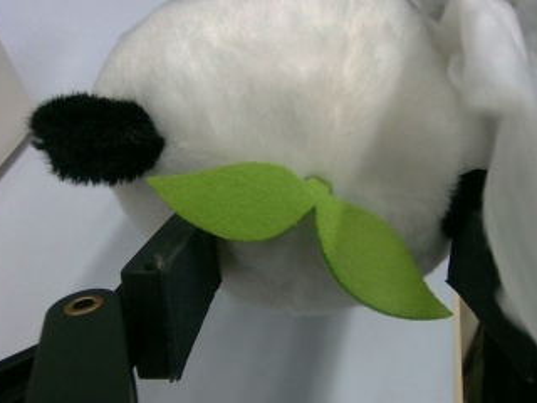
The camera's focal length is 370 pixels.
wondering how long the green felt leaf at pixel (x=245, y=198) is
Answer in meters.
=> 0.026 m
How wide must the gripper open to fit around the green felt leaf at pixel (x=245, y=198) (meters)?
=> 0.014 m
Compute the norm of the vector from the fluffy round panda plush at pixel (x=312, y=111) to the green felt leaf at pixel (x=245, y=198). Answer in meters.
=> 0.030 m
